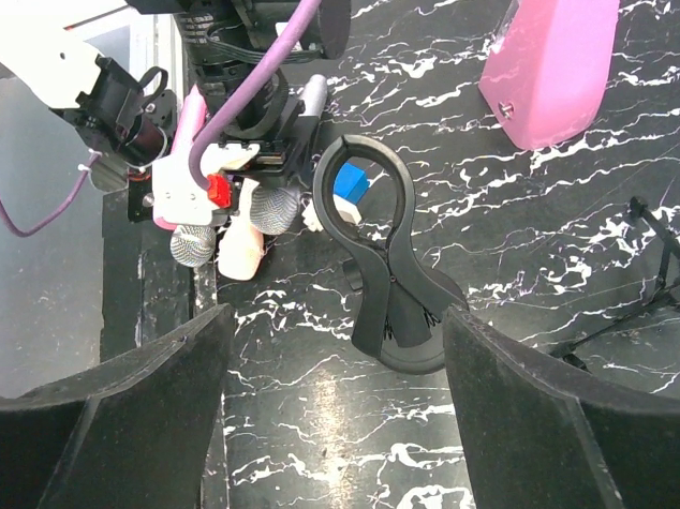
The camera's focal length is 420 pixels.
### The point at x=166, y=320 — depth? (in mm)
Approximately 496 millimetres.

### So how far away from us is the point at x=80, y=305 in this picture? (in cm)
Approximately 53.0 centimetres.

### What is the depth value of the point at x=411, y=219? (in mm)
Approximately 184 millimetres.

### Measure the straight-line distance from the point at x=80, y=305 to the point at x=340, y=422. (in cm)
Approximately 36.4 centimetres.

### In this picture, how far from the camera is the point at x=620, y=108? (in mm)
Approximately 446 millimetres.

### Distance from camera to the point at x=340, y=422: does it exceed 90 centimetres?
No.

